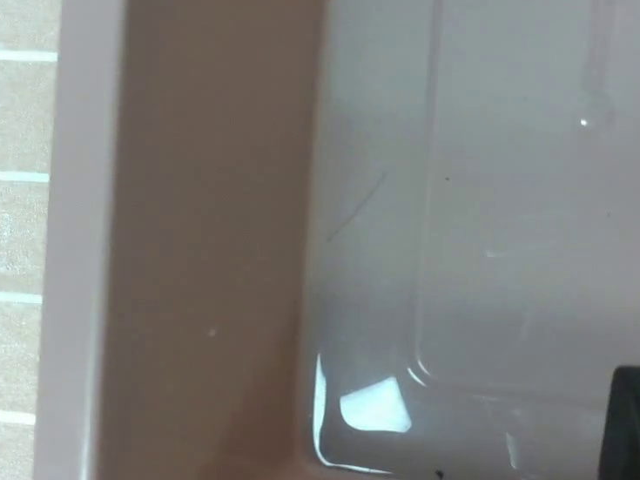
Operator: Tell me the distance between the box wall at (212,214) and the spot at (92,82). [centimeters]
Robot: 4.8 cm
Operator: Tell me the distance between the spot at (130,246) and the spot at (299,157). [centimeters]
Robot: 8.4 cm
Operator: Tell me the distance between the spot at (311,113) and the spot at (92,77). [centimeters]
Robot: 9.7 cm
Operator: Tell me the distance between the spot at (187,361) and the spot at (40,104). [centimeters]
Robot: 12.8 cm
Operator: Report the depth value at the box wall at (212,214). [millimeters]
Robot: 195 mm
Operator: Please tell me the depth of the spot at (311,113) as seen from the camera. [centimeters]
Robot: 24.5 cm
